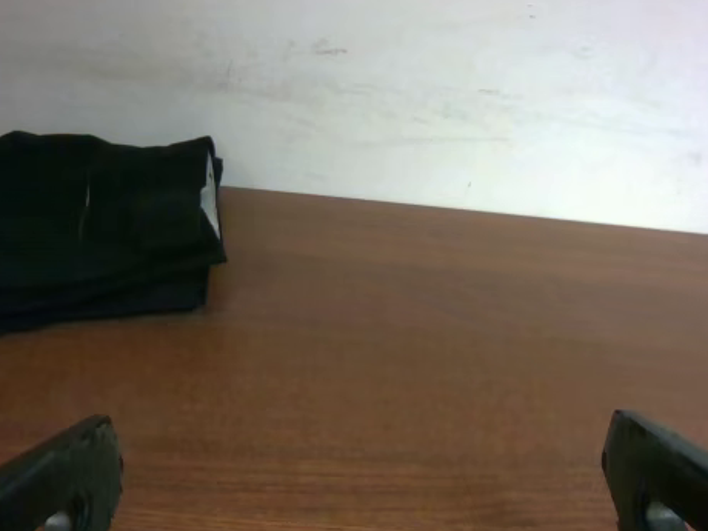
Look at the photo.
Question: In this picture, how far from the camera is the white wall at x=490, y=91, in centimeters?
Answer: About 56.5 centimeters from the camera.

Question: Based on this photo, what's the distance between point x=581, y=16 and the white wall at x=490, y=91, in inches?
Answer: Best guess: 4.6 inches.

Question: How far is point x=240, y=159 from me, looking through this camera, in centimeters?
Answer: Maybe 61.8 centimeters.

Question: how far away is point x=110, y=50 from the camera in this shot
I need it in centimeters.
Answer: Roughly 55.8 centimeters.

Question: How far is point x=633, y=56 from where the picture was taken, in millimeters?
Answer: Looks like 539 millimeters.

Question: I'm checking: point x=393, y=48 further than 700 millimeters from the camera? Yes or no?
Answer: No.

